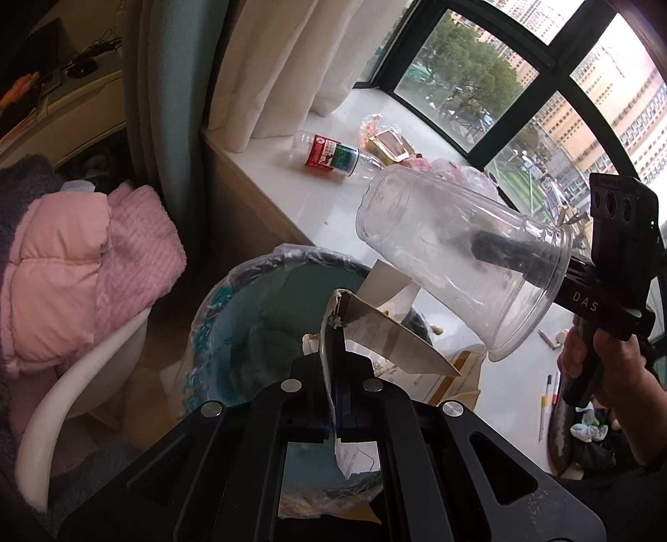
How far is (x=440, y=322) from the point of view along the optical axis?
1.364 ft

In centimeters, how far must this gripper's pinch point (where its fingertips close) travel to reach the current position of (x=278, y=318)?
24.7

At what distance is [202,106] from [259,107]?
123 millimetres

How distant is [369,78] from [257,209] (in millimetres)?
780

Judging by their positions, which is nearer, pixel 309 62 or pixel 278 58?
pixel 278 58

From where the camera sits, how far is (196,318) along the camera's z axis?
0.19 m

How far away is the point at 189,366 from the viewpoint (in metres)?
0.17

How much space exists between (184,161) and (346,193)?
12.69 inches

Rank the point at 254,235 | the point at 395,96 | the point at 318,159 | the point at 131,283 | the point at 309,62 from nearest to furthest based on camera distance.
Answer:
the point at 131,283
the point at 309,62
the point at 318,159
the point at 254,235
the point at 395,96

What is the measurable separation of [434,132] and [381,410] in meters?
1.02

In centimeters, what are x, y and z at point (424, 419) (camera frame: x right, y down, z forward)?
(2.9, 4.6, 6.7)

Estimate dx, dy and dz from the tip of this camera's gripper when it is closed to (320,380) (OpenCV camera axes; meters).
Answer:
(-0.004, 0.004, -0.046)

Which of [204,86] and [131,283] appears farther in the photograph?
[204,86]

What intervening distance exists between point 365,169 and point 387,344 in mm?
436

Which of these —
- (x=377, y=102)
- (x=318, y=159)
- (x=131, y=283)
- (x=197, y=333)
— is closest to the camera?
(x=197, y=333)

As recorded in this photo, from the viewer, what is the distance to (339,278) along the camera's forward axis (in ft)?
0.94

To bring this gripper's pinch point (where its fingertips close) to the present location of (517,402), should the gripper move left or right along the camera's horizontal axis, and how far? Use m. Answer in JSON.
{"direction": "right", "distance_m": 0.415}

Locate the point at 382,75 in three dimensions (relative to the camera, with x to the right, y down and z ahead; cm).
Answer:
(20.3, -78.1, 79.1)

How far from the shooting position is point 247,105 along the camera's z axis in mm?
355

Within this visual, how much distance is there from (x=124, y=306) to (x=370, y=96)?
95.4 centimetres

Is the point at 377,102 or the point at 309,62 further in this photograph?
the point at 377,102

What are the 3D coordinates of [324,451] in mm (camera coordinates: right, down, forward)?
(-9, 223, 261)

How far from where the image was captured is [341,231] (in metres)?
0.42

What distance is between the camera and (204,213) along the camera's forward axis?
25.88 inches

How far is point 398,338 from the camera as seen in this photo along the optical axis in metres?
0.12

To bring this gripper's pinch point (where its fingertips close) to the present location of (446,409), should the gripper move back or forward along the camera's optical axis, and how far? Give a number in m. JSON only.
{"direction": "back", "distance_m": 0.067}

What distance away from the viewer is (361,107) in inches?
27.17
